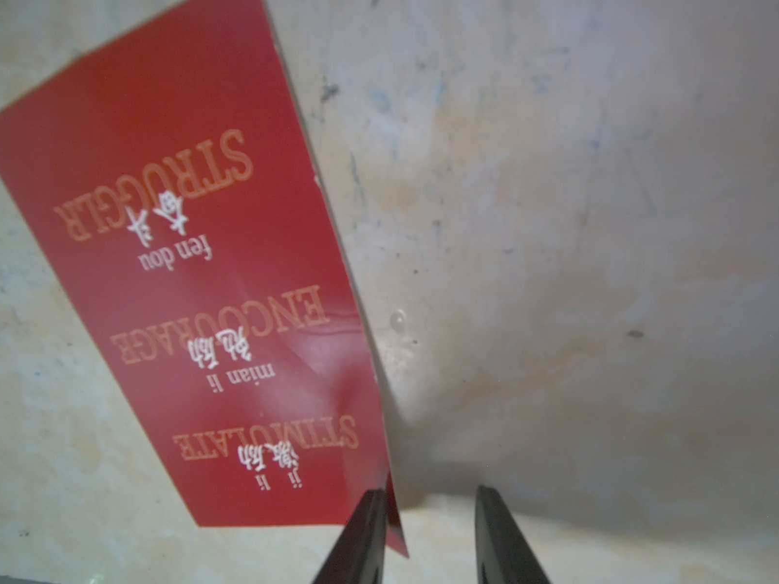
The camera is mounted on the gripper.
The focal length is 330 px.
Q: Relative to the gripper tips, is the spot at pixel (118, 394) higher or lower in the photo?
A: Higher.
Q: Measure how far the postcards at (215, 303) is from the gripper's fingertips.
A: 3.2 inches.
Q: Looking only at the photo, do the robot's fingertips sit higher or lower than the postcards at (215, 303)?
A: Lower.
